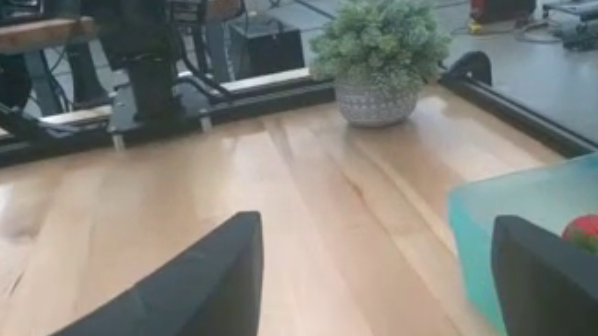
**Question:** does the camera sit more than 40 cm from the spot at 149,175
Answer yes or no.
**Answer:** Yes.

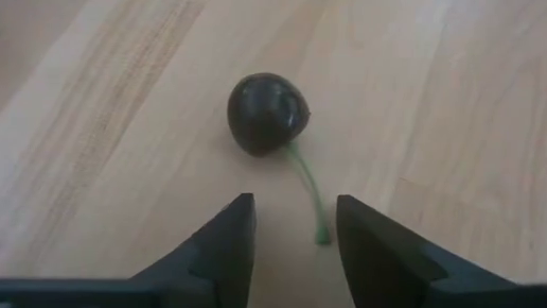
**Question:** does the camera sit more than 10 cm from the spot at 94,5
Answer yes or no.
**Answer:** Yes.

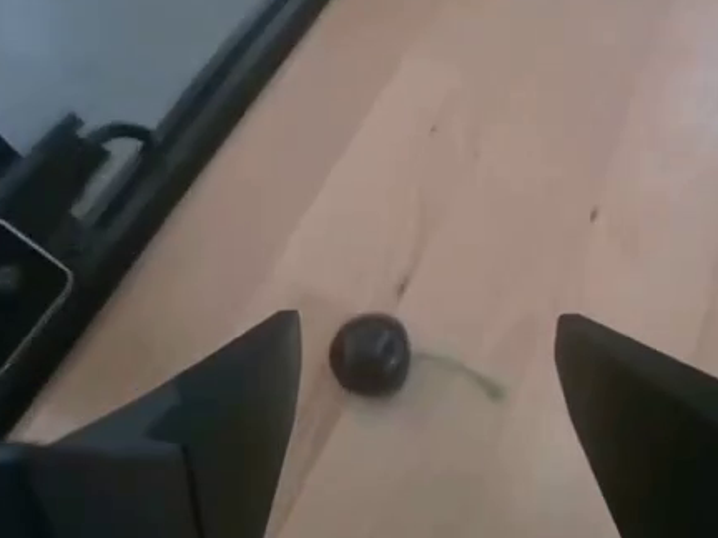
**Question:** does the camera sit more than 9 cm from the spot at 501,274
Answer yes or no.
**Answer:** Yes.

